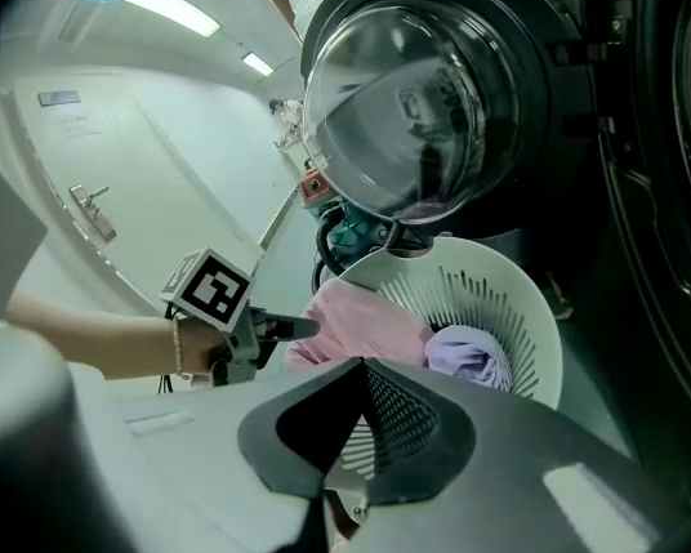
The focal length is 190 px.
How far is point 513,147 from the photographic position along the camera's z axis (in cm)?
15.0

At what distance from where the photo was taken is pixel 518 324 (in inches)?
7.85

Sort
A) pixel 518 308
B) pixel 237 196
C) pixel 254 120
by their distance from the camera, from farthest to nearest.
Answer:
1. pixel 254 120
2. pixel 237 196
3. pixel 518 308

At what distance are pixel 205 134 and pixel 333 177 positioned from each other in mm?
2127

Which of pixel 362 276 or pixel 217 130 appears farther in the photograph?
pixel 217 130

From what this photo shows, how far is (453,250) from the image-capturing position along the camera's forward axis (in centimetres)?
26.8

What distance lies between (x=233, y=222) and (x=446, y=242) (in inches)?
65.78

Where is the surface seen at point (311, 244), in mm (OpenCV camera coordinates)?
(-245, -228, 1372)

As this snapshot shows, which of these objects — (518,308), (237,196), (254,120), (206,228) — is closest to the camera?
(518,308)

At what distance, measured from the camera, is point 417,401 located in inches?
2.53

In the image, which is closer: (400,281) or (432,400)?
(432,400)

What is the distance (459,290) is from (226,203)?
1.814 meters

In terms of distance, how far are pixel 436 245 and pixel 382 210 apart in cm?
10.3

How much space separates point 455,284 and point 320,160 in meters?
0.313

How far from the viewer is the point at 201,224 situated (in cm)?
118.5

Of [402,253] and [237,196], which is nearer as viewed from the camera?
[402,253]

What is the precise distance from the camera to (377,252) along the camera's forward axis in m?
0.332

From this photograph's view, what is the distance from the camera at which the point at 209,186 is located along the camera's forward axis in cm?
135.1

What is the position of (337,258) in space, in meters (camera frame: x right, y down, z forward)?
(-0.038, -0.080, 0.864)

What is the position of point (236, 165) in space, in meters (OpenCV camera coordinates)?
(-1.175, -1.146, 1.768)

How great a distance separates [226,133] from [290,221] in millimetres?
1302

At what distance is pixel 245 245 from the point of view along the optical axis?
1540 millimetres

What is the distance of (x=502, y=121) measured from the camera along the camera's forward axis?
127 millimetres
